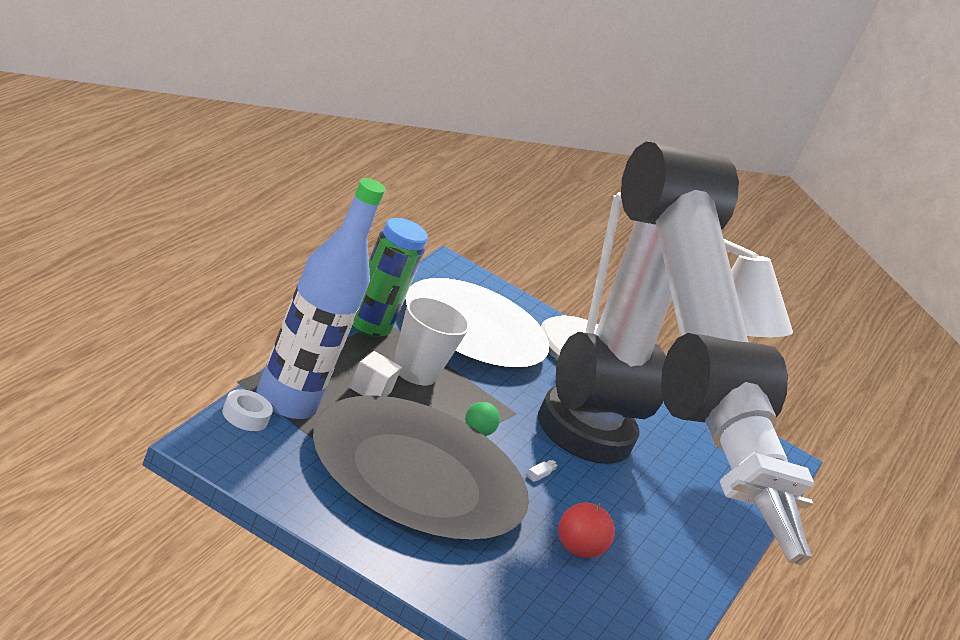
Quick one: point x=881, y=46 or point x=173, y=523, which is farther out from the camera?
Point x=881, y=46.
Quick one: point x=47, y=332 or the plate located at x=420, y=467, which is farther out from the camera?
Point x=47, y=332.
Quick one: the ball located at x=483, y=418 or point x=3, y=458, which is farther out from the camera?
Point x=3, y=458.
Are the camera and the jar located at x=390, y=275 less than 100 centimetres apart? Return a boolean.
False
